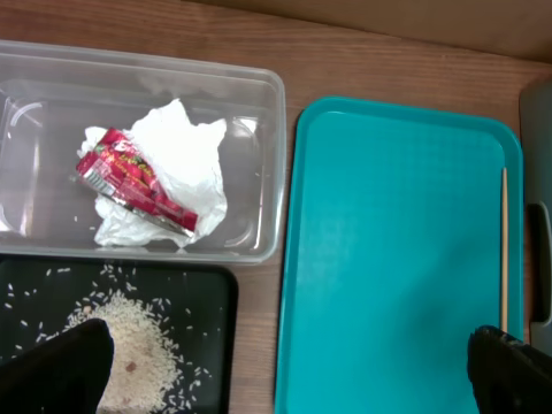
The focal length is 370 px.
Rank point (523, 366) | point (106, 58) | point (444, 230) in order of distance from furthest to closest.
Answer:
point (444, 230) > point (106, 58) > point (523, 366)

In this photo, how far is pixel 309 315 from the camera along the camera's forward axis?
437 mm

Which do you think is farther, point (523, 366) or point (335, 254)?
point (335, 254)

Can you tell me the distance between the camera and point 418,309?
1.480ft

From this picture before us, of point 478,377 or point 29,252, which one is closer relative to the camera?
point 478,377

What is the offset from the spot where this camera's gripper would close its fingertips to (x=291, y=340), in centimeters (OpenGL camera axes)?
(1.5, -12.1, -33.5)

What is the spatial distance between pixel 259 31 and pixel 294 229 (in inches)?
10.16

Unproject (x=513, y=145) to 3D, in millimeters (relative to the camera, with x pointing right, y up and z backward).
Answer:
(316, 82, -481)

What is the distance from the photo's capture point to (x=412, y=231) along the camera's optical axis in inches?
18.26

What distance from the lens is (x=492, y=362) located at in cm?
8.3

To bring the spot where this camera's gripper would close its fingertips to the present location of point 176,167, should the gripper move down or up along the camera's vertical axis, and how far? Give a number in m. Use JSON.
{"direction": "up", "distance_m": 0.078}

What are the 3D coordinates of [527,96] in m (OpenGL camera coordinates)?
(0.344, 0.152, -0.493)

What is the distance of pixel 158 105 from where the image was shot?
17.34 inches

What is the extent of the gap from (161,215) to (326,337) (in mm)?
232

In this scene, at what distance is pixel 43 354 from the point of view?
74 millimetres

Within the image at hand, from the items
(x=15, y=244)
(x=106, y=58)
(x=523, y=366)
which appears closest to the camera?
(x=523, y=366)

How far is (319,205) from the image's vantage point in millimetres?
456

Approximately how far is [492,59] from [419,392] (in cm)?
45.9

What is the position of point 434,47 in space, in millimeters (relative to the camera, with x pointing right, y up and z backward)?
(219, 220, -505)

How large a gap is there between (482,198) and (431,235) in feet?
0.293

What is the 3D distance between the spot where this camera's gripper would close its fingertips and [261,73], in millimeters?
311

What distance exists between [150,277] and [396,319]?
29.3cm

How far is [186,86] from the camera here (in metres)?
0.403

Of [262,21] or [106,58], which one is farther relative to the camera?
[262,21]

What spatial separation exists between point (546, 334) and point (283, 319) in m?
0.327

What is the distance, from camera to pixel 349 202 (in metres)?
0.460

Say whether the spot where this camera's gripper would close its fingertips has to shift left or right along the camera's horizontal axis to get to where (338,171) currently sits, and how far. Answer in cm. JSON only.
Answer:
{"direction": "right", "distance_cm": 7.5}
